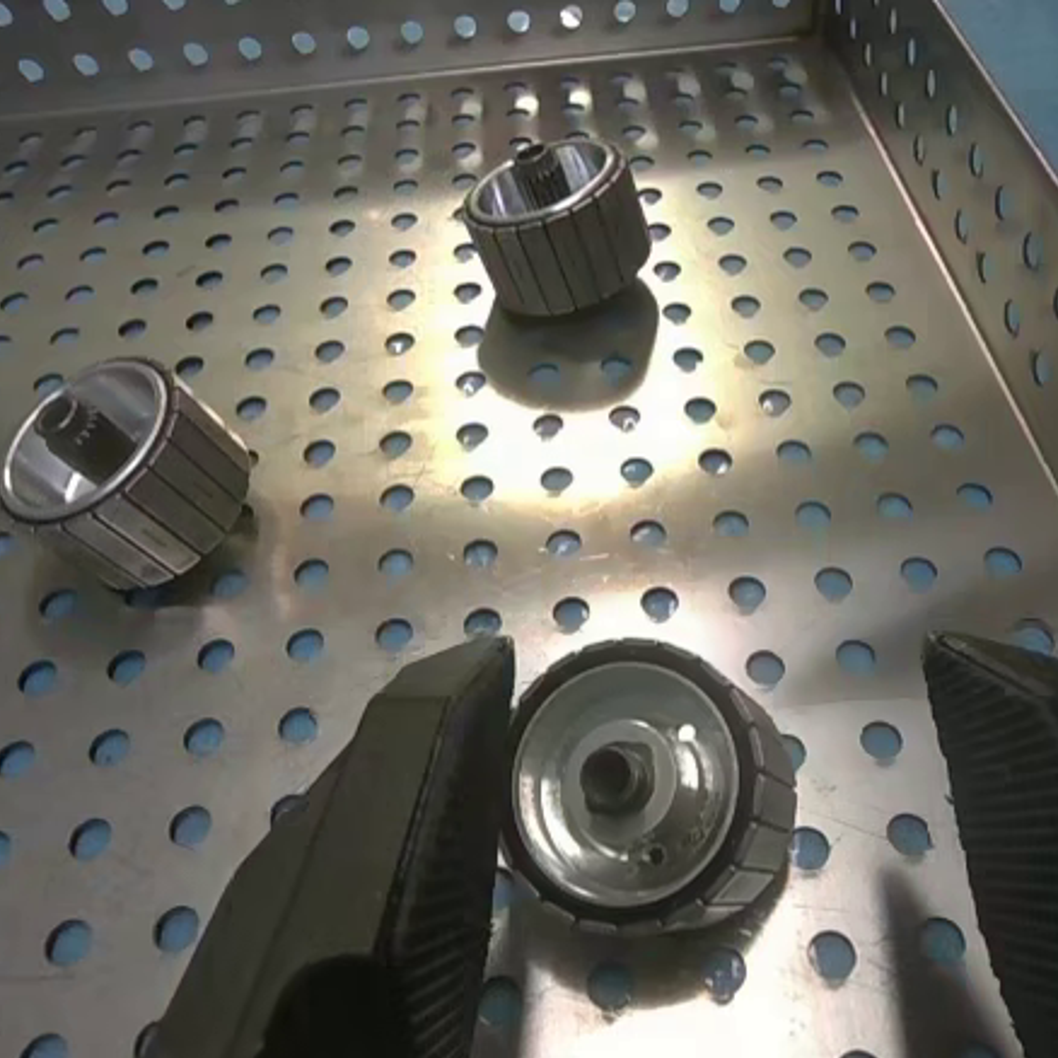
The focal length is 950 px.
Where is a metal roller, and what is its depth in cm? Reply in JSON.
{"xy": [556, 218], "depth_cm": 18.0}
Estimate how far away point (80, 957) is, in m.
0.129
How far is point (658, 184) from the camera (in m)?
0.224
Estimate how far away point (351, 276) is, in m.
0.212
